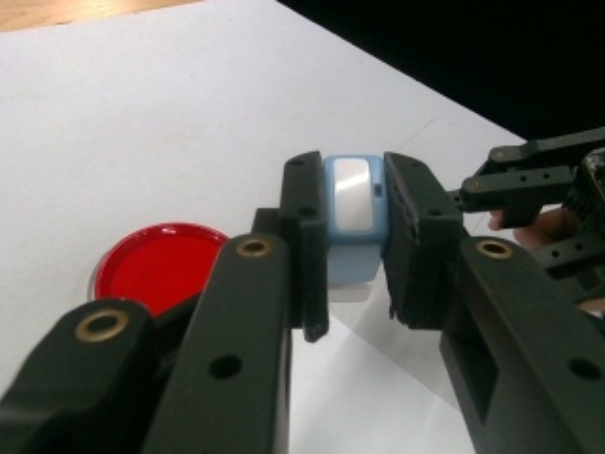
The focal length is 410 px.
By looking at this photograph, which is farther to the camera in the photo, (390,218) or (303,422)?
(303,422)

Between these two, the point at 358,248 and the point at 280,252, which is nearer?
the point at 280,252

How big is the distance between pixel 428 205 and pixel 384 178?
22mm

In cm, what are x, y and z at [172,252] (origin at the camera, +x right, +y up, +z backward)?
(-6.7, -1.3, -21.6)

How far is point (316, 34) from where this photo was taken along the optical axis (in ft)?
1.749

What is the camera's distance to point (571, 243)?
0.169 m

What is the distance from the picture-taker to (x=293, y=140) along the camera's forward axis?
0.346 m

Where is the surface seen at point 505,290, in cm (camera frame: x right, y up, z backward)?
(3.4, -1.0, -6.6)

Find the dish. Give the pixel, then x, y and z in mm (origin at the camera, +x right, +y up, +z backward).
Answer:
[157, 263], at (-73, -19, -209)

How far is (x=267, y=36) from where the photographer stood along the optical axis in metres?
0.492

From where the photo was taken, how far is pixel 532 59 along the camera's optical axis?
580 mm

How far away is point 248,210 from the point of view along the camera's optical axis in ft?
0.893

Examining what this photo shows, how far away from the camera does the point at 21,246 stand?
0.213m

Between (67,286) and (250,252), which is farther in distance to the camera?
(67,286)

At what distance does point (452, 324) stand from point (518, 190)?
0.433ft

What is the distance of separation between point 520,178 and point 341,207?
130 mm

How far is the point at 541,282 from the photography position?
6.7cm

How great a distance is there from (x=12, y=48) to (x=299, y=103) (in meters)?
0.240
